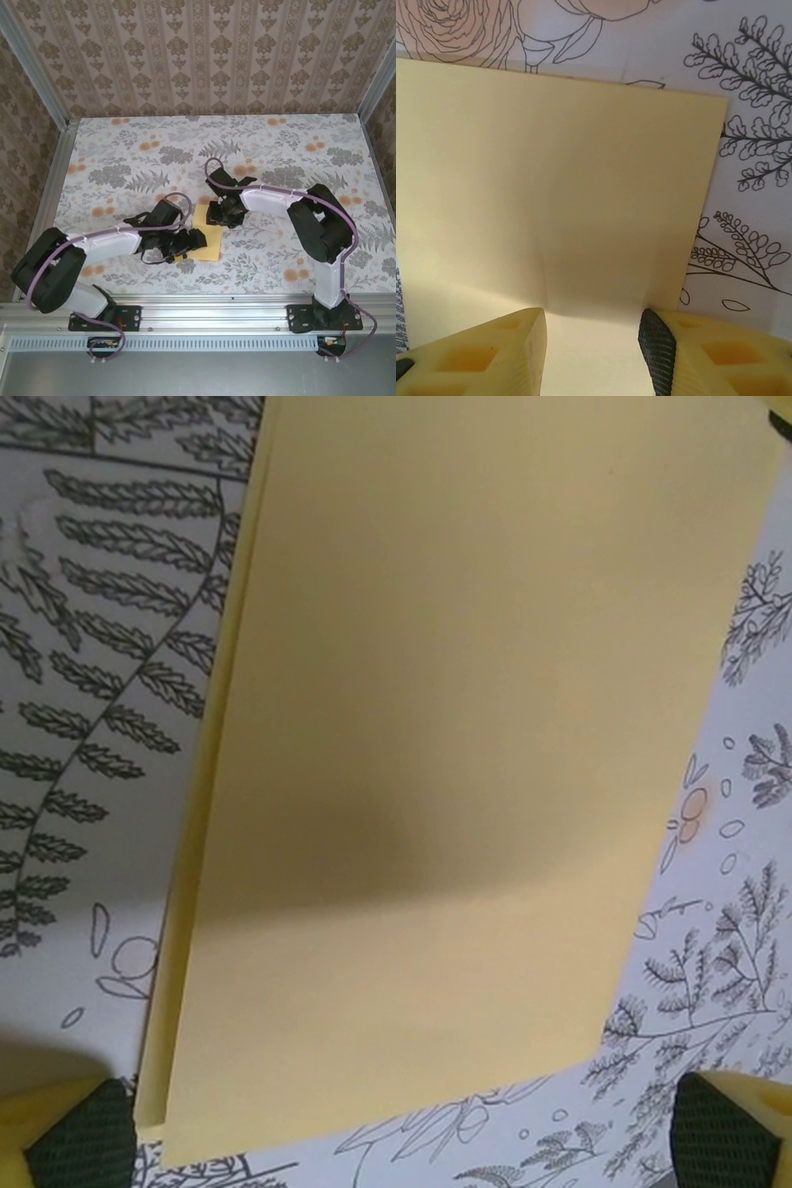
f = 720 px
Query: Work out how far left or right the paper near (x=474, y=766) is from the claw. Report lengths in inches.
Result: Right by 0.4 inches
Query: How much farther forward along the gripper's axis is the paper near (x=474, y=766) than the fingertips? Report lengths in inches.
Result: 1.3 inches
